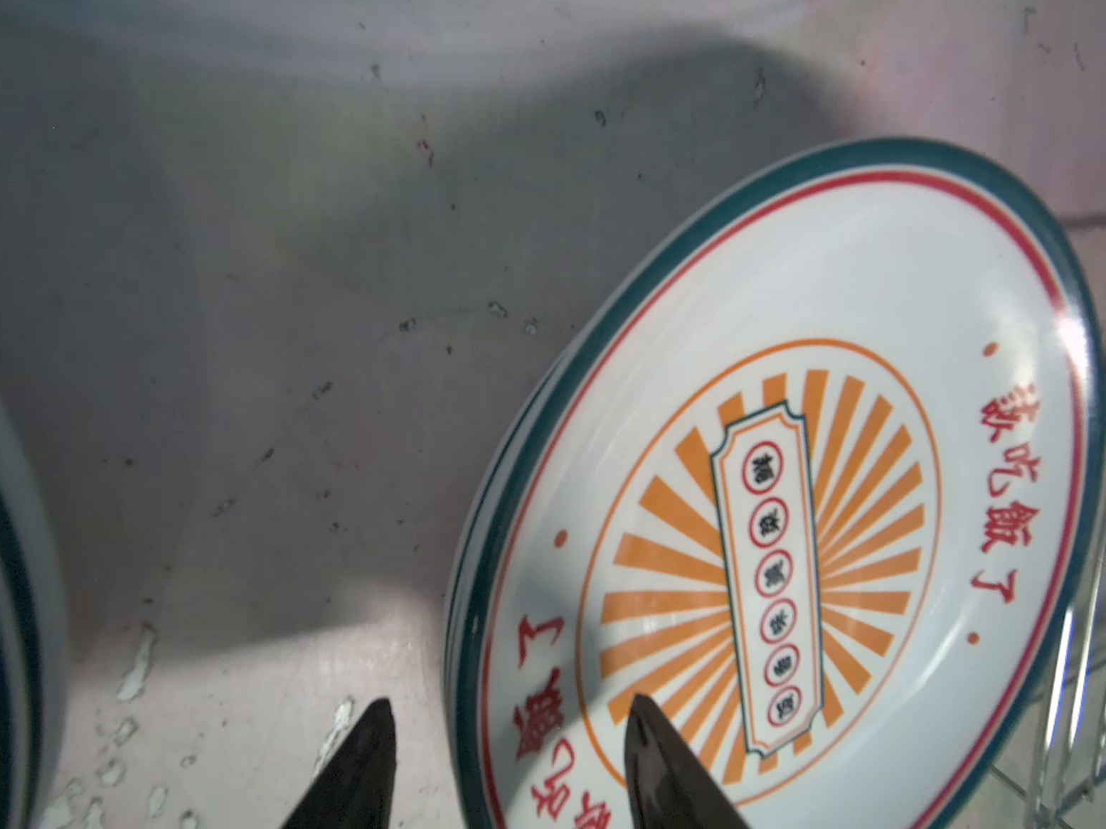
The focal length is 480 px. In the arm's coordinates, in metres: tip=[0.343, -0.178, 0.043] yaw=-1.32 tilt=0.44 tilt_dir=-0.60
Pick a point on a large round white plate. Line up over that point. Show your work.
Large round white plate: pixel (784, 522)
Spot straight below the gripper: (503, 720)
Error right in the image ~ 0.084 m
Error up in the image ~ 0.025 m
Image right, in the arm's axes = (cos(yaw), sin(yaw)) = (cos(-1.32), sin(-1.32)) = (0.248, -0.969)
Image up, in the arm's axes = (-sin(yaw), cos(yaw)) = (0.969, 0.248)
Move = error right * image right + error up * image up = 0.084 * (0.248, -0.969) + 0.025 * (0.969, 0.248) = (0.045, -0.075) m
Goal = tip + move = (0.343, -0.178) + (0.045, -0.075) = (0.388, -0.253) m
Distance to move = sqrt(0.045**2 + (-0.075)**2) = 0.087 m
Lined up before moving (within 0.02 m)? 0.087 >= 0.02, so no
